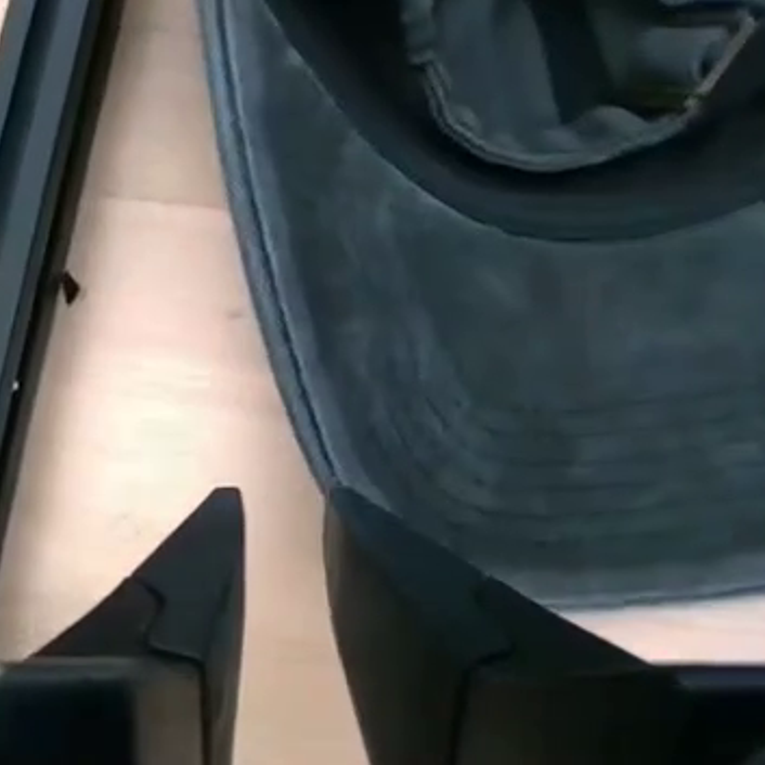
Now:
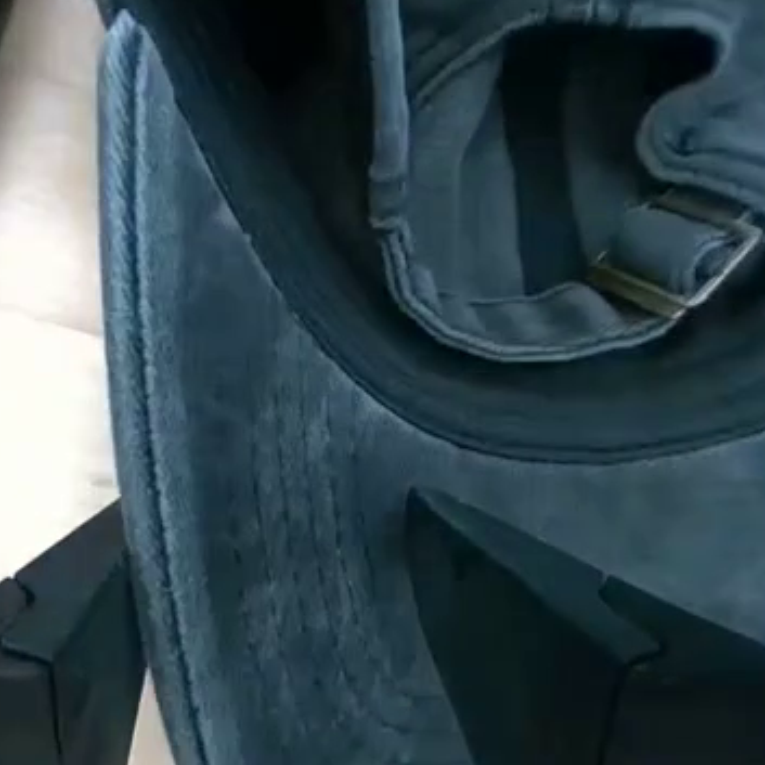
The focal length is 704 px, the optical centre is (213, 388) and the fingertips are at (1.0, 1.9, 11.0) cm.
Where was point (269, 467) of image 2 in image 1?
[348, 235]
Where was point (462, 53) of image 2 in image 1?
out of view
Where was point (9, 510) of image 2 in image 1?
[166, 343]
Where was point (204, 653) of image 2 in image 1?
[309, 351]
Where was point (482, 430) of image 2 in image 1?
[530, 220]
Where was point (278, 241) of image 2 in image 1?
[336, 76]
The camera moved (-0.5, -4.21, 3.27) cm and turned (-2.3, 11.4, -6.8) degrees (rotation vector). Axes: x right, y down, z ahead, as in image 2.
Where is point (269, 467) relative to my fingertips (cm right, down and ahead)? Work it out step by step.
Match in image 1: (348, 235)
Lens distortion: small
Corrected for the turn = (348, 235) rotated by (2.3, -11.4, 6.8) degrees = (226, 217)
Shift in y = 217 − 467 = -250 px
Pixels from centre = 217 − 388 = -171 px
Depth = (focal length × move down − pixels from centre × move ahead) ÷ shift = (704 × (-4.21) − (-171) × 3.27) ÷ (-250) = (-2963.84 − (-559.17)) ÷ (-250) = -2404.67 ÷ (-250) = 9.6 cm
Right of the camera = (x − centre x) × depth ÷ focal length = (269 − 213) × 9.6 ÷ 704 = 0.8 cm
Down from the camera = (y − centre y) × depth ÷ focal length = (467 − 388) × 9.6 ÷ 704 = 1.1 cm
Offset = (right, down, depth) − fingertips = (0.8, 1.1, 9.6) − (1.0, 1.9, 11.0) = (-0.2, -0.8, -1.4) cm
Between the fingers? maybe
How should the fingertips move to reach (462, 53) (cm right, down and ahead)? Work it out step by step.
Match in image 1: out of view, so can't triangulate
Estimated depth ≈ 12.3 cm
Right of the camera = (x − centre x) × depth ÷ focal length = (462 − 213) × 12.3 ÷ 704 = 4.4 cm
Down from the camera = (y − centre y) × depth ÷ focal length = (53 − 388) × 12.3 ÷ 704 = -5.9 cm
Offset = (right, down, depth) − fingertips = (4.4, -5.9, 12.3) − (1.0, 1.9, 11.0) = (3.4, -7.8, 1.3) cm
Between the fingers? no
